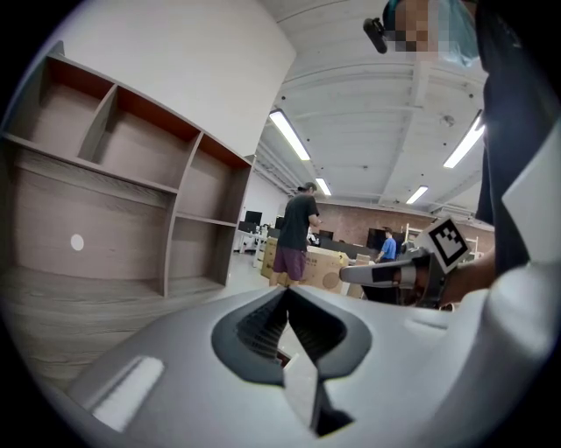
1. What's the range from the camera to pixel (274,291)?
96mm
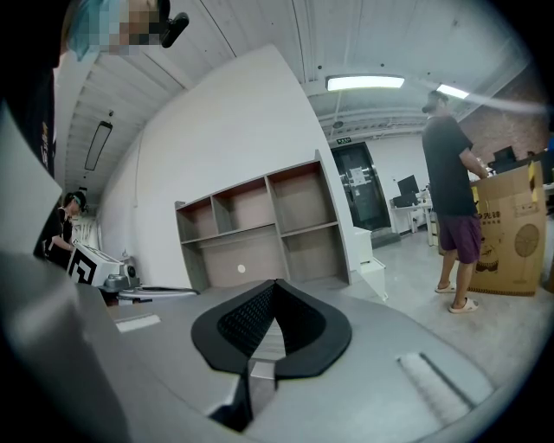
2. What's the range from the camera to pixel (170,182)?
863mm
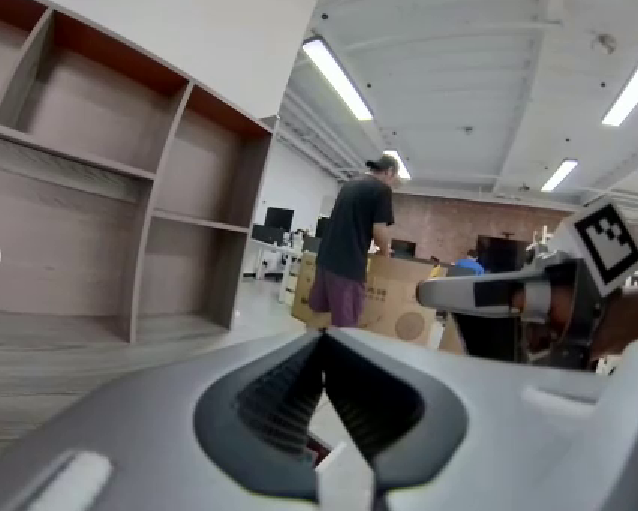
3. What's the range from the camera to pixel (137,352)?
352mm
